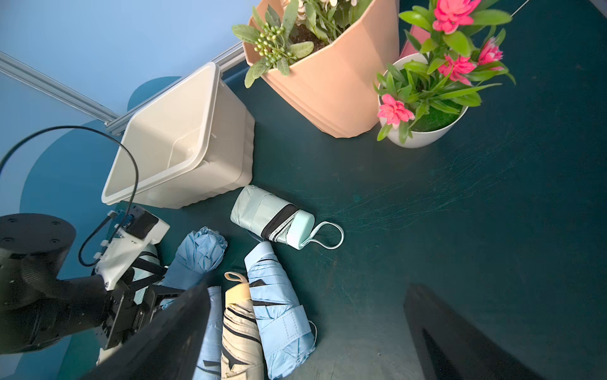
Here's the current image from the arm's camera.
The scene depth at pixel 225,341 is 317 millimetres.
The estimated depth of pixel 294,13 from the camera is 205 millimetres.
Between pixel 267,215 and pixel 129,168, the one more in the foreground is pixel 267,215.
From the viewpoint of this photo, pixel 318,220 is 347 millimetres away.
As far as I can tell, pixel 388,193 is 309 millimetres from the camera.
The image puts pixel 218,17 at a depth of 474 millimetres.
